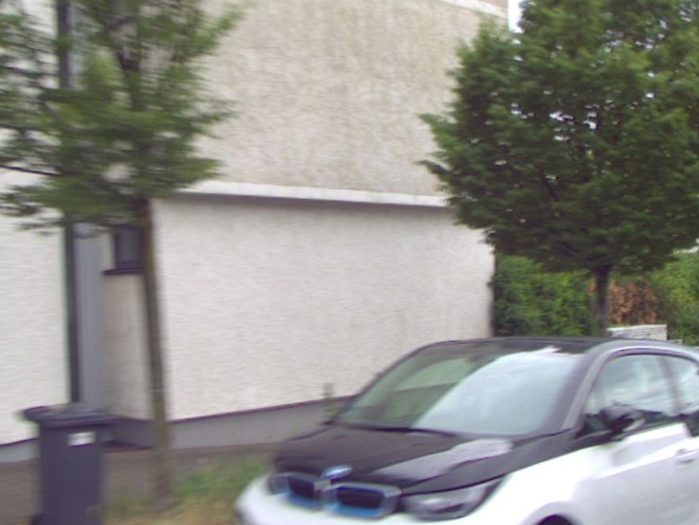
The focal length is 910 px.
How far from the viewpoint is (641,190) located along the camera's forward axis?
9506 millimetres

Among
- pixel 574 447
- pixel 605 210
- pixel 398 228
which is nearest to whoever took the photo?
pixel 574 447

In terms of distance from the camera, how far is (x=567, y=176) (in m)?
10.1

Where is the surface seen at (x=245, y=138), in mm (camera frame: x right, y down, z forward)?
(-1261, -1416, 10965)

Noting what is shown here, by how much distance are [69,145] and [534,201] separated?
6.63 metres

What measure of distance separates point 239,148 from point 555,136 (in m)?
3.53

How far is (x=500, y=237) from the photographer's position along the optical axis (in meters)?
10.4

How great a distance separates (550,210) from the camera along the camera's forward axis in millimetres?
9912

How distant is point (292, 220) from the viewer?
1179 centimetres

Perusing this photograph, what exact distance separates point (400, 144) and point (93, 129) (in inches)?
334

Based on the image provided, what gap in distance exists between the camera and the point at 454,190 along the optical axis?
10.1 meters

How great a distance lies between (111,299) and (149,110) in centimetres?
671

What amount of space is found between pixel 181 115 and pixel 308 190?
22.1 ft

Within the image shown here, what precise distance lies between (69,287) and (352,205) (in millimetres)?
4016

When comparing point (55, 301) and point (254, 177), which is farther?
point (254, 177)

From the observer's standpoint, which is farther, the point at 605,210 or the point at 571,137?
the point at 605,210

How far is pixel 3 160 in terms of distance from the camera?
5458mm

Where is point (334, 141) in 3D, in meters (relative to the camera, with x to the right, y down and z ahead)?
(-0.22, -1.50, 12.04)

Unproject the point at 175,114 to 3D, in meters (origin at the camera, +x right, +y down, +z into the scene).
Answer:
(-0.96, -0.78, 4.99)

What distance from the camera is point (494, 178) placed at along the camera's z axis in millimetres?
10020

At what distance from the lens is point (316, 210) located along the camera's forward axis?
12.1 metres

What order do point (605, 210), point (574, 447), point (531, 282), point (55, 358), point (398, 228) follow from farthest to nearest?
point (531, 282)
point (398, 228)
point (605, 210)
point (55, 358)
point (574, 447)

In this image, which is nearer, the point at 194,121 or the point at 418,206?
the point at 194,121
